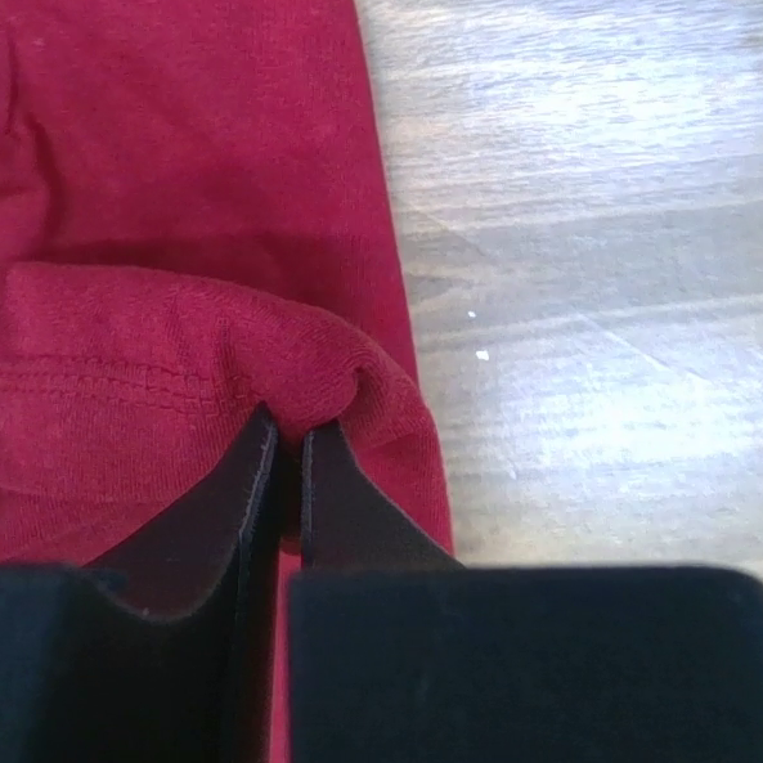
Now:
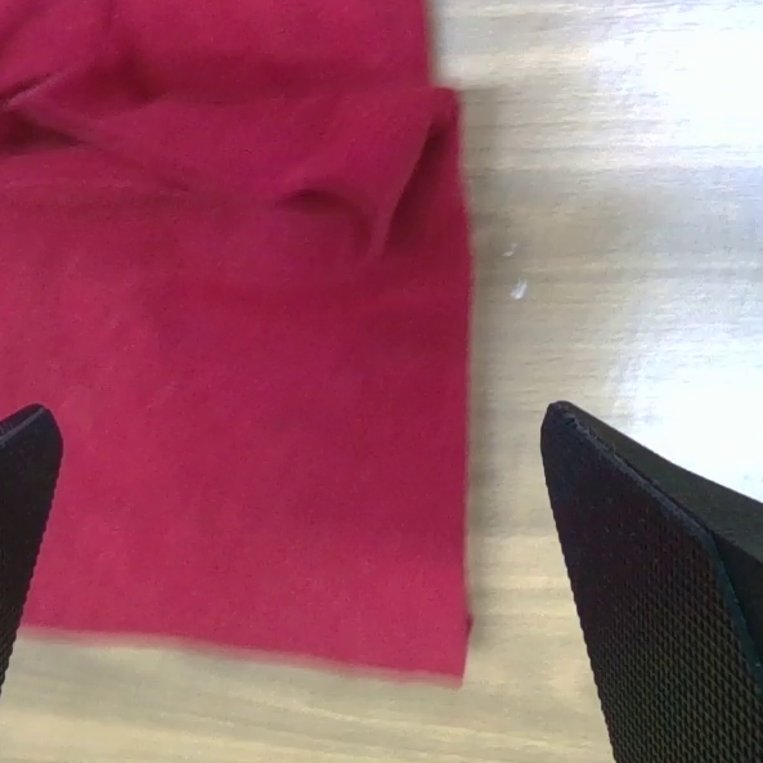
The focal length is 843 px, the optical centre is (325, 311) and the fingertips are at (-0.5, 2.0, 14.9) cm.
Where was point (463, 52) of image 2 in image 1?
[408, 114]
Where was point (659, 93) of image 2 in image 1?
[607, 143]
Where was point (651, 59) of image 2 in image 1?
[596, 111]
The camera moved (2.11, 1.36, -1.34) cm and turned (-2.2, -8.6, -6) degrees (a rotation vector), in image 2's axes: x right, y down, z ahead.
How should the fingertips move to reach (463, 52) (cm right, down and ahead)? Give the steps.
In image 1: (408, 114)
Lens distortion: small
Without the rotation = (408, 114) rotated by (2.2, 8.6, 6) degrees = (563, 90)
Shift in x = 563 − 463 = 100 px
Pixels from centre = 563 − 325 = 238 px
Depth = (focal length × move right − pixels from centre × move ahead) ÷ shift = (843 × 2.11 − 238 × (-1.34)) ÷ 100 = (1778.73 − (-318.92)) ÷ 100 = 2097.65 ÷ 100 = 21.0 cm
Right of the camera = (x − centre x) × depth ÷ focal length = (463 − 325) × 21.0 ÷ 843 = 3.4 cm
Down from the camera = (y − centre y) × depth ÷ focal length = (52 − 311) × 21.0 ÷ 843 = -6.5 cm
Offset = (right, down, depth) − fingertips = (3.4, -6.5, 21.0) − (-0.5, 2.0, 14.9) = (3.9, -8.5, 6.1) cm
Between the fingers? no
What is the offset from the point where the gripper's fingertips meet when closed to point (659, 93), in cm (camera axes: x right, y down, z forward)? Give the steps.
In image 1: (607, 143)
Lens distortion: small
Without the rotation = (607, 143) rotated by (2.2, 8.6, 6) degrees = (779, 136)
Shift in x = 779 − 659 = 120 px
Pixels from centre = 779 − 325 = 454 px
Depth = (focal length × move right − pixels from centre × move ahead) ÷ shift = (843 × 2.11 − 454 × (-1.34)) ÷ 120 = (1778.73 − (-608.36)) ÷ 120 = 2387.09 ÷ 120 = 19.9 cm
Right of the camera = (x − centre x) × depth ÷ focal length = (659 − 325) × 19.9 ÷ 843 = 7.9 cm
Down from the camera = (y − centre y) × depth ÷ focal length = (93 − 311) × 19.9 ÷ 843 = -5.1 cm
Offset = (right, down, depth) − fingertips = (7.9, -5.1, 19.9) − (-0.5, 2.0, 14.9) = (8.4, -7.1, 5.0) cm
Between the fingers? no
